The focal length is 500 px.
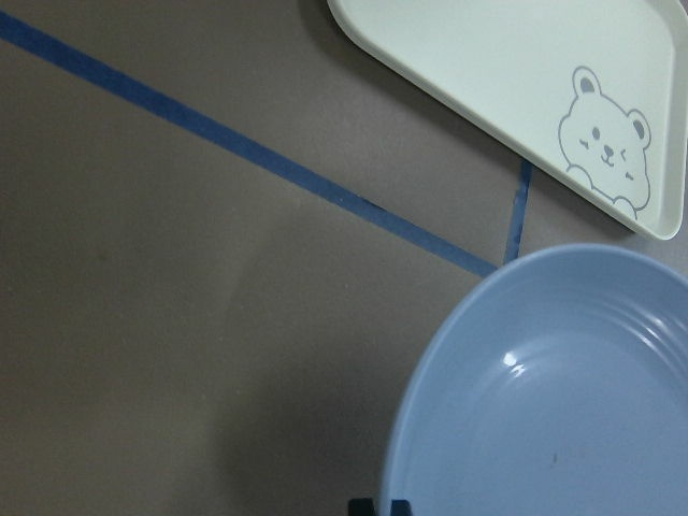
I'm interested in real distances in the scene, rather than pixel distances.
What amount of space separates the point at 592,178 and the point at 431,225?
147 mm

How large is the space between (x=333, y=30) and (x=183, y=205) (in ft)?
0.391

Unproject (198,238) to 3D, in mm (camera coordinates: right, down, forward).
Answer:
(-59, -9, 202)

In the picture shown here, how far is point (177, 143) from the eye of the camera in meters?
0.202

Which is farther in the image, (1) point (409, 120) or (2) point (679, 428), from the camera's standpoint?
(1) point (409, 120)

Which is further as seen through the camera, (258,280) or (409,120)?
(409,120)

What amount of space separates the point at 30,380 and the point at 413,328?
0.162m

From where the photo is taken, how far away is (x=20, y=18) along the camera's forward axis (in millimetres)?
179

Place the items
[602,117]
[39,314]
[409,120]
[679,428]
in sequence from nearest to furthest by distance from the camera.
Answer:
[39,314], [679,428], [409,120], [602,117]

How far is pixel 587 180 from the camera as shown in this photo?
0.335m

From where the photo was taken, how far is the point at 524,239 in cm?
29.8

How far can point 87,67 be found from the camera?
18.8 cm

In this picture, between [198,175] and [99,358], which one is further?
[198,175]

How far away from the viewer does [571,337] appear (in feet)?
0.644

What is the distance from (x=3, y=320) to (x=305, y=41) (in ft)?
0.567

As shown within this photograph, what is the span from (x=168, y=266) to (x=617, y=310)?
178mm

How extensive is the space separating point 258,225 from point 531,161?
0.179m

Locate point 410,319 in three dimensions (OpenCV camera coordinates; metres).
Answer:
(0.033, 0.029, 0.249)

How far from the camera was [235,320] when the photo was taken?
206 mm

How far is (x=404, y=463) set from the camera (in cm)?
17.0

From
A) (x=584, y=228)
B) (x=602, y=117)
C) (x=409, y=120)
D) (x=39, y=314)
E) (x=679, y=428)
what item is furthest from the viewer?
(x=602, y=117)

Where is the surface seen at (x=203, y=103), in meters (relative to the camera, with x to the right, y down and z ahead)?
(-0.059, -0.066, 0.209)

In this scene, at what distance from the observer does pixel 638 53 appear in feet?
1.274
